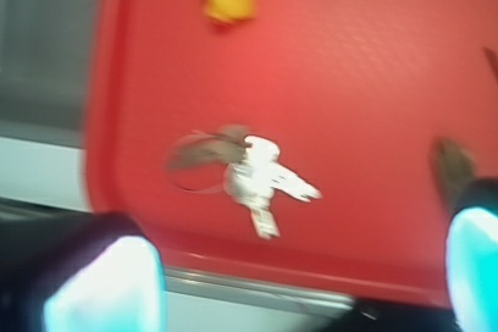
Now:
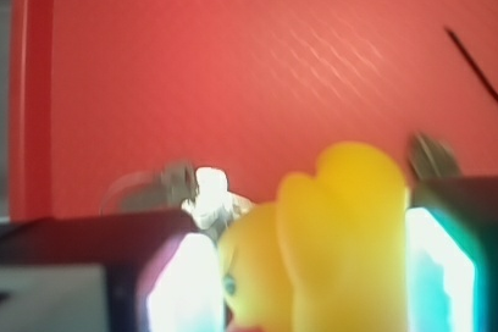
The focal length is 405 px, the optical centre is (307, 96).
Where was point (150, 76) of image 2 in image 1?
[217, 46]
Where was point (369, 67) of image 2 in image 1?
[412, 71]
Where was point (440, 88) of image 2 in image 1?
[471, 100]
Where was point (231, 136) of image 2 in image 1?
[280, 111]
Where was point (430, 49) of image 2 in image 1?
[469, 64]
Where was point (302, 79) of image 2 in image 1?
[351, 72]
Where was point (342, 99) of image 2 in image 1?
[384, 95]
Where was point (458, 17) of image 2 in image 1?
out of view
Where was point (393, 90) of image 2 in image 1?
[430, 95]
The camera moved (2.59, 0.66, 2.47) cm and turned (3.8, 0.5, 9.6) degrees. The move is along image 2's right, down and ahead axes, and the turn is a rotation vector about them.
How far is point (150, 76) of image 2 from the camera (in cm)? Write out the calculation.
In image 1: (217, 46)
Lens distortion: small
Without the rotation = (217, 46) rotated by (-3.8, -0.5, -9.6) degrees = (209, 89)
Shift in x = 209 - 150 = 59 px
Pixels from centre = 209 - 307 = -98 px
Depth = (focal length * move right - pixels from centre * move ahead) / shift = (405 * 2.59 - (-98) * 2.47) / 59 = (1048.95 - (-242.06)) / 59 = 1291.01 / 59 = 21.9 cm
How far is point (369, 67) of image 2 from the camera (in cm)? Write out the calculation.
In image 1: (412, 71)
Lens distortion: small
Without the rotation = (412, 71) rotated by (-3.8, -0.5, -9.6) degrees = (405, 81)
Shift in x = 405 - 369 = 36 px
Pixels from centre = 405 - 307 = 98 px
Depth = (focal length * move right - pixels from centre * move ahead) / shift = (405 * 2.59 - 98 * 2.47) / 36 = (1048.95 - 242.06) / 36 = 806.89 / 36 = 22.4 cm
